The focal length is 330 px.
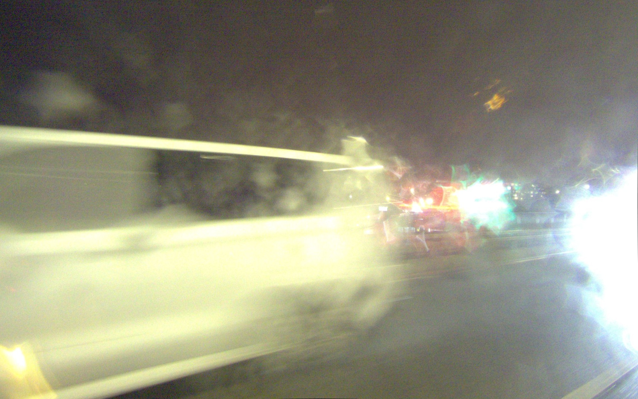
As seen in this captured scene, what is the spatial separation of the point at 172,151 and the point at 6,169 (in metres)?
0.93

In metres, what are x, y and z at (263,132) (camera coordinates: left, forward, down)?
(0.48, 2.70, -0.55)

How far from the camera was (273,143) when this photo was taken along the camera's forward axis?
2.84m

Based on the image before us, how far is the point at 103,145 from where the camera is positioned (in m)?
2.22

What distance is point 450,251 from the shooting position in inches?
361

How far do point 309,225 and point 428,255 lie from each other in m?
6.33

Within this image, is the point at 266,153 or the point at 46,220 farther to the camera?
the point at 266,153

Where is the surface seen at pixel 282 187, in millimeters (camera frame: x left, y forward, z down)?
(342, 2867, -119)

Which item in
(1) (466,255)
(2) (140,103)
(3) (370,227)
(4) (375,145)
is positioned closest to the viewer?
(2) (140,103)

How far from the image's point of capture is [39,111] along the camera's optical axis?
191cm

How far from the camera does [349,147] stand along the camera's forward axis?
323 cm

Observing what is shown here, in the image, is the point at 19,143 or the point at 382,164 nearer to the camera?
the point at 19,143

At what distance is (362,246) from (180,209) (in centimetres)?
163

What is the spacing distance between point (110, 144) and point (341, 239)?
193cm

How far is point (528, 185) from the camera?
57976 mm

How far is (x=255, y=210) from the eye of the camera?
2.62 m

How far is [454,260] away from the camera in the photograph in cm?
823

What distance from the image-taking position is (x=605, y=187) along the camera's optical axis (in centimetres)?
4753

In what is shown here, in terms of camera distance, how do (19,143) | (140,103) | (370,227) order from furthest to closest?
(370,227)
(140,103)
(19,143)

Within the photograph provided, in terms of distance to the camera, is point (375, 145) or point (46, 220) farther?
point (375, 145)

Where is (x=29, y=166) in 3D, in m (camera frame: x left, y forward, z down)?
(1.76, 1.98, -0.20)

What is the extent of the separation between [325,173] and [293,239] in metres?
0.65

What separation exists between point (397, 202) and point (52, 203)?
2.89 m
